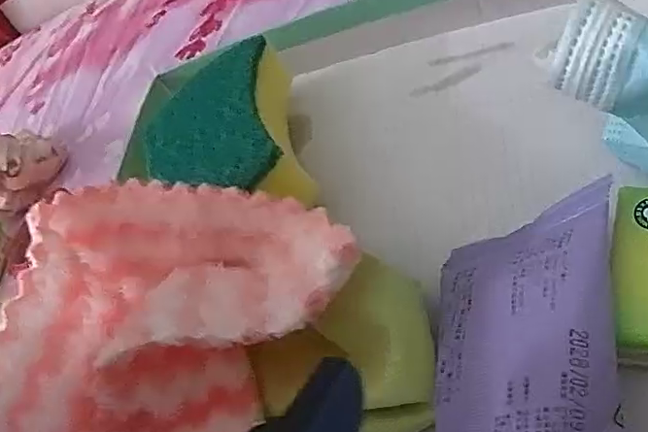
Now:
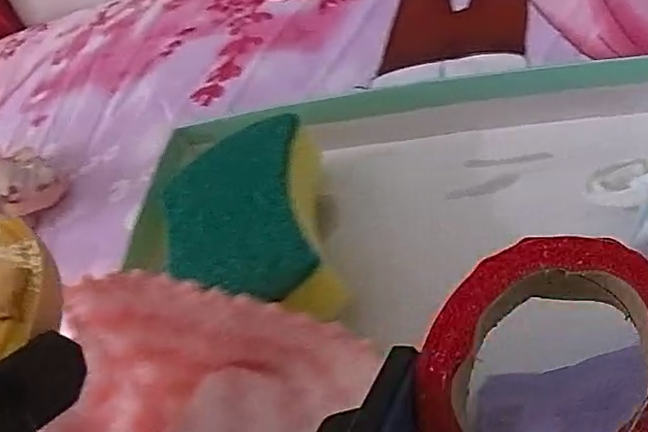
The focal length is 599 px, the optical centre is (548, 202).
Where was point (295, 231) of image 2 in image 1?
[262, 133]
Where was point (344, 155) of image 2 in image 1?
[314, 76]
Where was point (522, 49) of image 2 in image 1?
out of view
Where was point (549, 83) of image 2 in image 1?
out of view
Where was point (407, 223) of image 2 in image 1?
[376, 124]
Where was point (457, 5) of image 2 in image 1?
out of view
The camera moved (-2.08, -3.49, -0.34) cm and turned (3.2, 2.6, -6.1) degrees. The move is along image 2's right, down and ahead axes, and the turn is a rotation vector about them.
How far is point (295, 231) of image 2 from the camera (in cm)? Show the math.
Match in image 1: (262, 133)
Lens distortion: too large to triangulate
Depth by eye ~ 19.2 cm
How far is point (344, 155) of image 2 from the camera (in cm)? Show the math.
Match in image 1: (314, 76)
Lens distortion: too large to triangulate
Depth by eye ~ 26.2 cm
